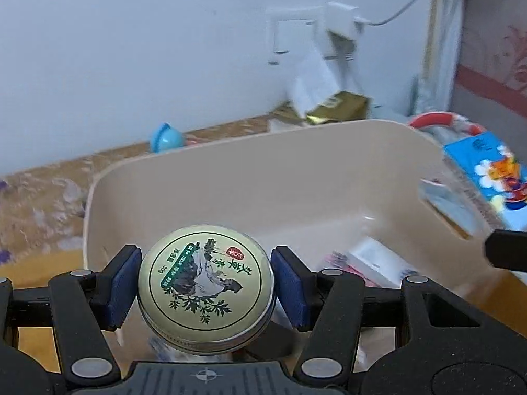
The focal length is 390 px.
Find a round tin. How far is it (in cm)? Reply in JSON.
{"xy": [206, 282], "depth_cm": 12.9}
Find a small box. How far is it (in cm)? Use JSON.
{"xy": [500, 185], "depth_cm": 15.8}
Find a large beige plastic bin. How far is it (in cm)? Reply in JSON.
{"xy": [311, 190], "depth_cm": 38.1}
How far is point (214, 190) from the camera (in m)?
0.35
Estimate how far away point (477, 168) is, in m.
0.17
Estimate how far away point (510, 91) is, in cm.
57.5
